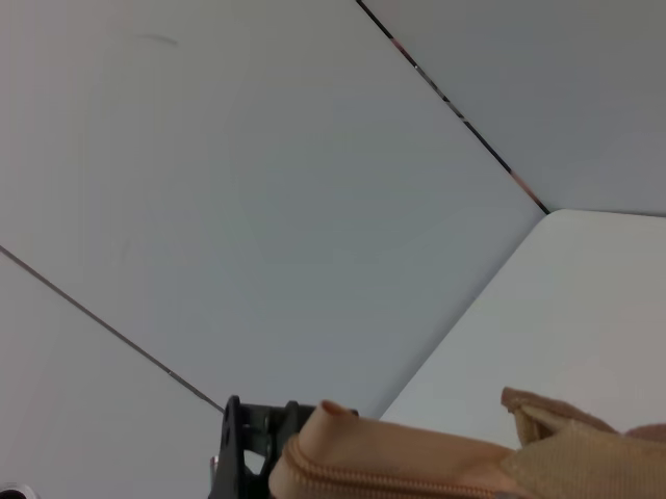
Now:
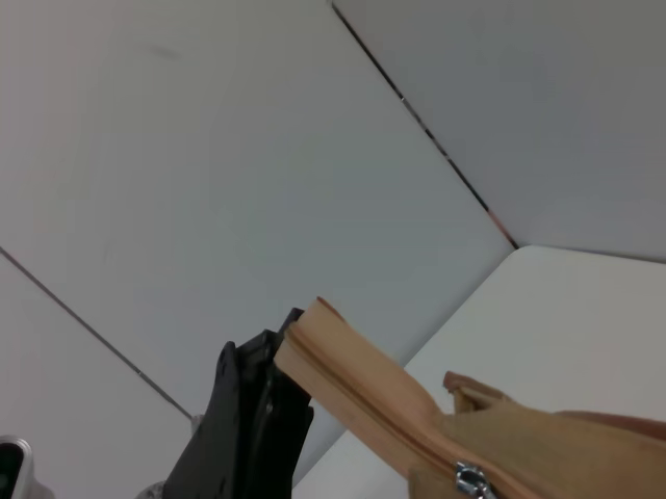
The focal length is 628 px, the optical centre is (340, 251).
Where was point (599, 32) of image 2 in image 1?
out of view
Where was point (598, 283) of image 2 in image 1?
[638, 246]
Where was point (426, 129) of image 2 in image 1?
[442, 96]
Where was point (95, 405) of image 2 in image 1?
[124, 410]
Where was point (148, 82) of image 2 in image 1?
[145, 73]
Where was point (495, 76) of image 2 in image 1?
[515, 33]
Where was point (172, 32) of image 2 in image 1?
[165, 17]
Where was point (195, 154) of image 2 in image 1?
[201, 144]
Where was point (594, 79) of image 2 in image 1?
[626, 30]
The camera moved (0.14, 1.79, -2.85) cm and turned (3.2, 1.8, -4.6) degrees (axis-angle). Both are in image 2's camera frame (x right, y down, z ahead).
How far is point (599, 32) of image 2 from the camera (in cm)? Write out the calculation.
Match in image 1: out of view, so can't triangulate
Depth ≈ 43.4 cm
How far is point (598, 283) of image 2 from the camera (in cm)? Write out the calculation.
Match in image 1: (638, 246)
Lens distortion: small
Without the rotation = (638, 246) rotated by (-3.2, -1.8, 4.6) degrees = (613, 304)
Disparity in y = 304 - 283 = 21 px
Pixels from centre = 304 - 251 = 53 px
Depth = (focal length × move down - pixels from centre × move ahead) / disparity = (628 × 1.79 - 53 × (-2.85)) / 21 = (1124.12 - (-151.05)) / 21 = 1275.17 / 21 = 60.7 cm
